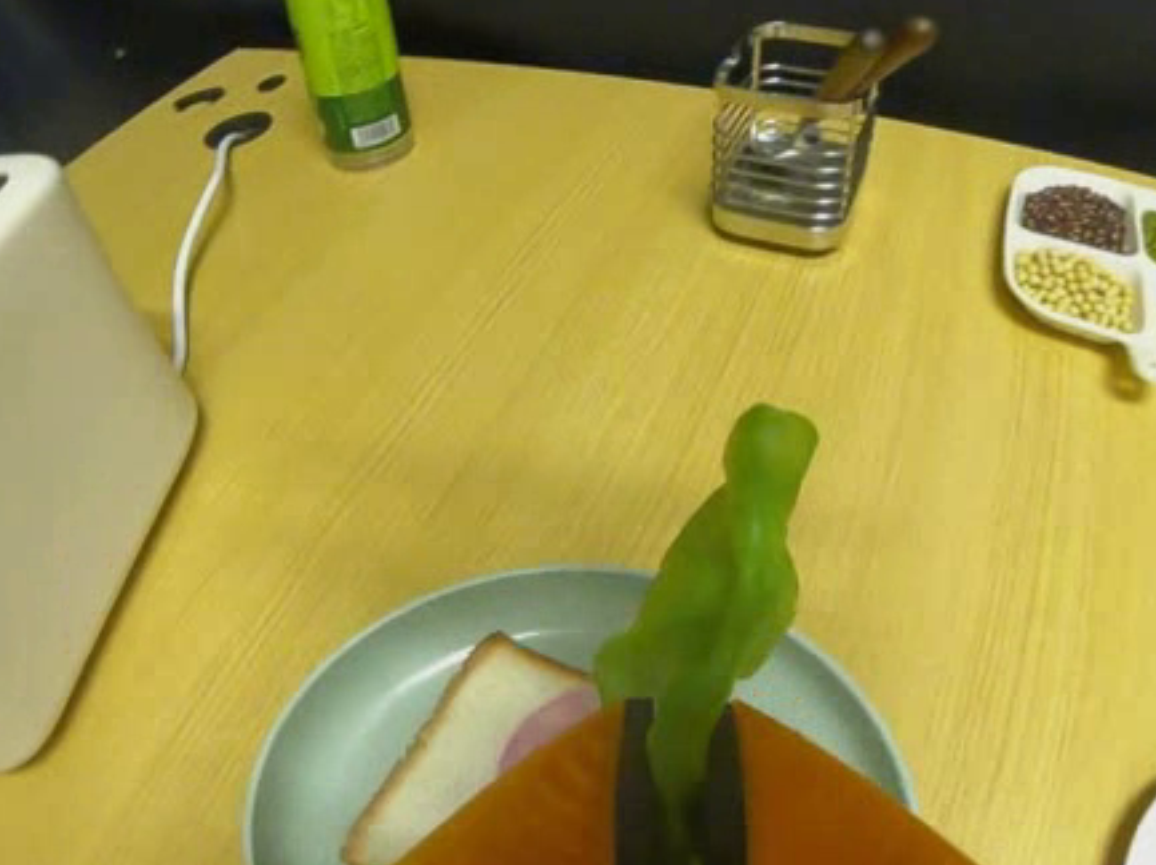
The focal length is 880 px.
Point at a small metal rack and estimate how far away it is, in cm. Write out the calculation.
Location: (791, 137)
Opposite edges: (713, 131), (867, 140)
Apparent size = sqrt((867 - 713)^2 + (140 - 131)^2) = 154 px
True size ≈ 8.0 cm
Depth = focal length * true size / apparent size = 880 * 8.0 / 154 = 45.7 cm
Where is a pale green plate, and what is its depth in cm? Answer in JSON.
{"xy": [353, 716], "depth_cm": 25.1}
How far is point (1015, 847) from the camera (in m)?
0.236
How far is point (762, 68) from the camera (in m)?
0.483
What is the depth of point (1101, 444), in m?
0.372
